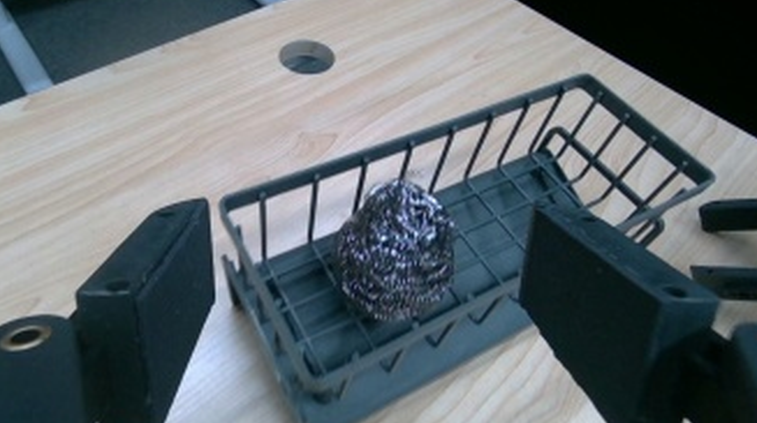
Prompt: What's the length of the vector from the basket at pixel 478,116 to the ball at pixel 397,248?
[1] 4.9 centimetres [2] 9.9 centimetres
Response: 2

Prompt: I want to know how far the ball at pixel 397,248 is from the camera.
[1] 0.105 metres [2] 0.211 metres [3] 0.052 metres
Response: 2

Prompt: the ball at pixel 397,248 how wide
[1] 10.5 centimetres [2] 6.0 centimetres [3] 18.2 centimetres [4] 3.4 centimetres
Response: 2

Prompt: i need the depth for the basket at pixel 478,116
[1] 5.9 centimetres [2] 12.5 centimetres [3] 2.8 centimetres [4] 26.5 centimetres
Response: 4

